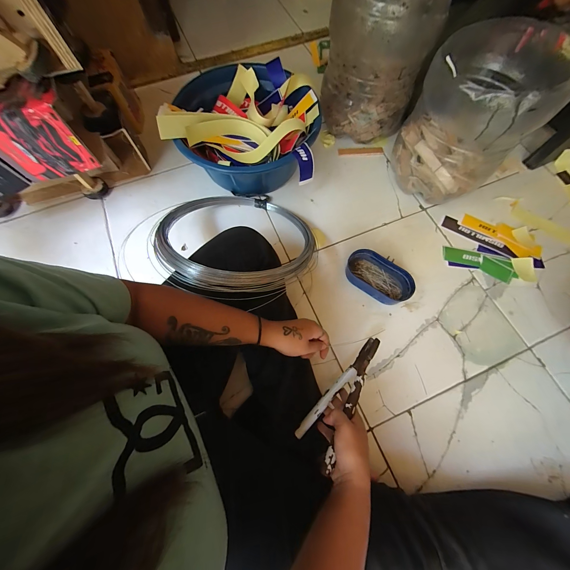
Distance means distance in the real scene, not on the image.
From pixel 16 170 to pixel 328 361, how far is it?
739 millimetres

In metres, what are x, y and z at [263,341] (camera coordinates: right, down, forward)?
(-0.032, 0.084, 0.365)

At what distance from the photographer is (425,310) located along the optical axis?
0.574m

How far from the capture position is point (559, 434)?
1.590ft

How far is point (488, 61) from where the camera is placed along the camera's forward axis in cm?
52.7

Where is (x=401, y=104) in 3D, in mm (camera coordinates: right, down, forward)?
(305, -471, 642)

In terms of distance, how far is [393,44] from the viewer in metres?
0.507

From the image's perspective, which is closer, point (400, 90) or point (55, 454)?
point (55, 454)

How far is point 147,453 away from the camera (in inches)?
7.53

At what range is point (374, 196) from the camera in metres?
0.688

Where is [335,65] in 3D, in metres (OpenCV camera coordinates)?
(0.125, -0.536, 0.601)

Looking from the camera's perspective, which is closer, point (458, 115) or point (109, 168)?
point (458, 115)

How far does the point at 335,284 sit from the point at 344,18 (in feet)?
1.851

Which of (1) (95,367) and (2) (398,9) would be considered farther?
(2) (398,9)

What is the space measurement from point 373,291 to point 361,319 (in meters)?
0.070

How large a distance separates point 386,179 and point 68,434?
0.804 metres

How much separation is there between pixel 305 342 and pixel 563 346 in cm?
60.3

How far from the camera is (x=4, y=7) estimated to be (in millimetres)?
366

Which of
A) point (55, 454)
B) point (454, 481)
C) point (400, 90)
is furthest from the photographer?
point (400, 90)

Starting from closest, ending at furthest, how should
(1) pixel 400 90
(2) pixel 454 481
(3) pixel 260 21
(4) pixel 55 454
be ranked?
(4) pixel 55 454 < (2) pixel 454 481 < (1) pixel 400 90 < (3) pixel 260 21

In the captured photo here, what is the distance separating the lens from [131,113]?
685mm

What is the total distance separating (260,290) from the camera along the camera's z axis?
0.437m

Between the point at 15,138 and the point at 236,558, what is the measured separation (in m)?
0.741
